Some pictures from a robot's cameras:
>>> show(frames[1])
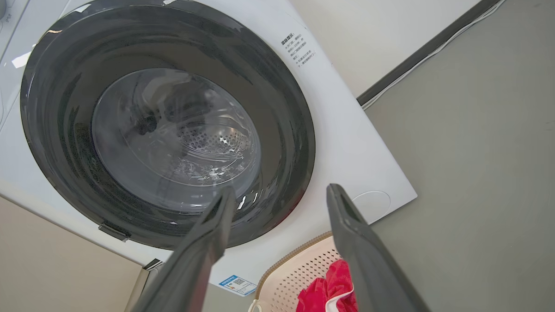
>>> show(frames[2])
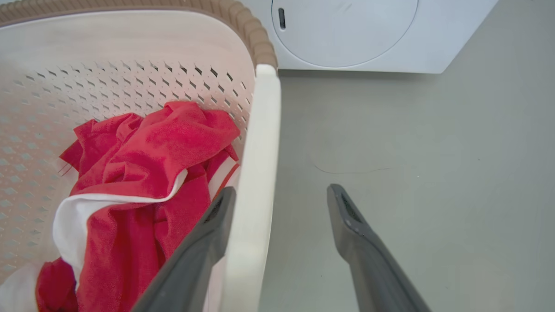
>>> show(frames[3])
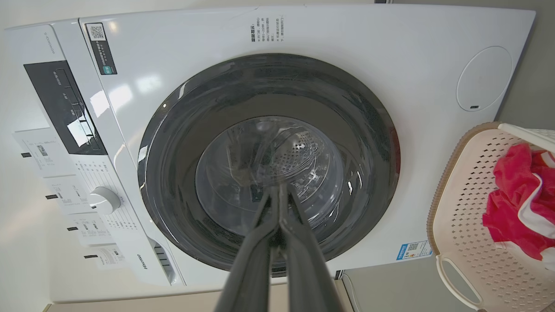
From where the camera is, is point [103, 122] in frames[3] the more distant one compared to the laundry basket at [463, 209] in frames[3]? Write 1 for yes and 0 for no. 0
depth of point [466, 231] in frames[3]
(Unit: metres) 0.462 metres
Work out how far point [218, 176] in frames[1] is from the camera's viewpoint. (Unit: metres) 0.505 metres
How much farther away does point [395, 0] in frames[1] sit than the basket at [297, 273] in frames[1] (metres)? 0.134 metres
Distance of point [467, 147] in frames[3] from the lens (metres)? 0.384 metres
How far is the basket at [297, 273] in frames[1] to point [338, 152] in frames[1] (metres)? 0.328 metres
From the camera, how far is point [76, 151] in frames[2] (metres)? 0.249 metres
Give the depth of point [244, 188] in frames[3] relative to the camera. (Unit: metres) 0.510 metres
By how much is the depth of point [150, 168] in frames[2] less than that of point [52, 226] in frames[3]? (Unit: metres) 0.477 metres
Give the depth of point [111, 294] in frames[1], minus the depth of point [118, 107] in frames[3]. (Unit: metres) 0.799 metres
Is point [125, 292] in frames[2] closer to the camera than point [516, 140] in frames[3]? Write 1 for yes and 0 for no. 1
